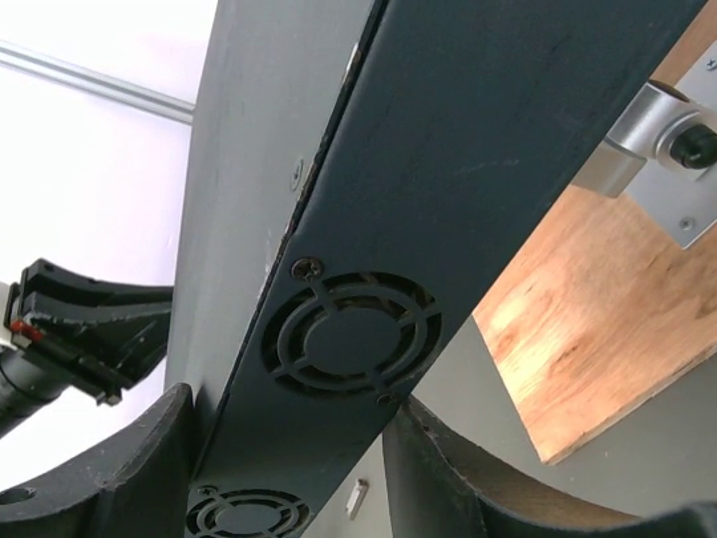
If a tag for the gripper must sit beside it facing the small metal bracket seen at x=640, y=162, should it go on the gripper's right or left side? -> right
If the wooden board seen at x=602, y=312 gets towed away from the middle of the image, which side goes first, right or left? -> right
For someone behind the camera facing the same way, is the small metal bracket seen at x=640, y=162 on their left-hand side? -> no
